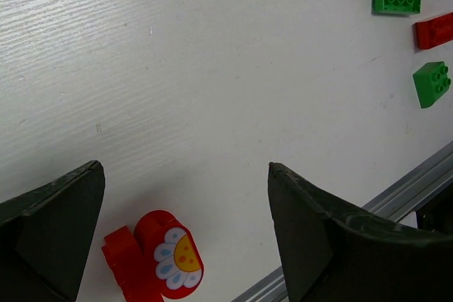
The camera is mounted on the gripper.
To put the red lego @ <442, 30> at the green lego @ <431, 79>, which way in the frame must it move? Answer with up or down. Down
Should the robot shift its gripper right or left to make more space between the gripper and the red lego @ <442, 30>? Left
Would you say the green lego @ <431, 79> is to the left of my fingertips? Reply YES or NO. NO
